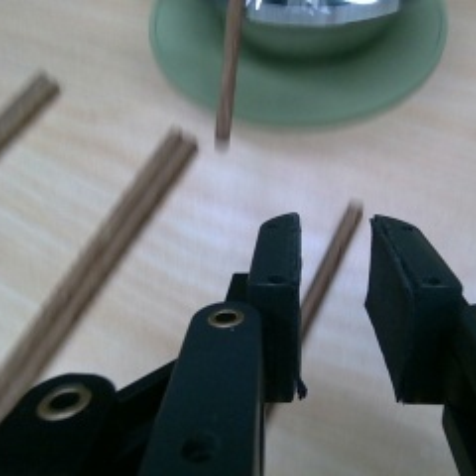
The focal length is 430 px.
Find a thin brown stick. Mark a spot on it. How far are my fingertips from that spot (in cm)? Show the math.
Where the fingertips would meet: at (334, 262), depth ≈ 11.2 cm
Thin brown stick: at (54, 322), depth ≈ 15.9 cm
Forward = object depth - fingertip depth = 15.9 - 11.2 = 4.7 cm
Right of the fingertips ≈ -10.0 cm
Down from the fingertips ≈ 2.5 cm
Distance = sqrt(forward^2 + right^2 + down^2) = sqrt(4.7^2 + (-10.0)^2 + 2.5^2) = 11.3 cm
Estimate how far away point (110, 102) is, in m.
0.213
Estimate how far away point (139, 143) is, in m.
0.200
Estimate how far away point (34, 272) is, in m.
0.172
